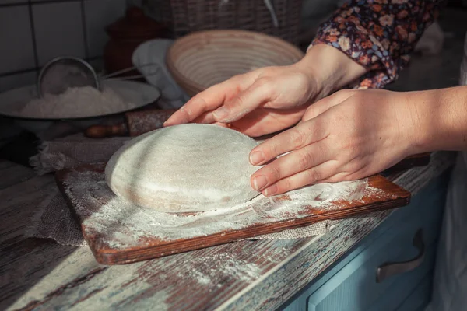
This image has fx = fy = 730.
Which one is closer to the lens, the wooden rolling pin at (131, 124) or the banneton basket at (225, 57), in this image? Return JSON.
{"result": "wooden rolling pin"}
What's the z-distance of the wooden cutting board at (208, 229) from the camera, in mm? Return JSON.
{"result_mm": 801}
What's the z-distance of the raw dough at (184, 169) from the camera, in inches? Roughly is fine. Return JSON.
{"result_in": 33}
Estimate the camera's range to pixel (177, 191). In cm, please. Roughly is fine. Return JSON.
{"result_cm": 83}
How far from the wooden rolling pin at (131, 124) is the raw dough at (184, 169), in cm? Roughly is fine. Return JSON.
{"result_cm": 24}
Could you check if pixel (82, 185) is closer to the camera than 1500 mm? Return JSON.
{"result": true}
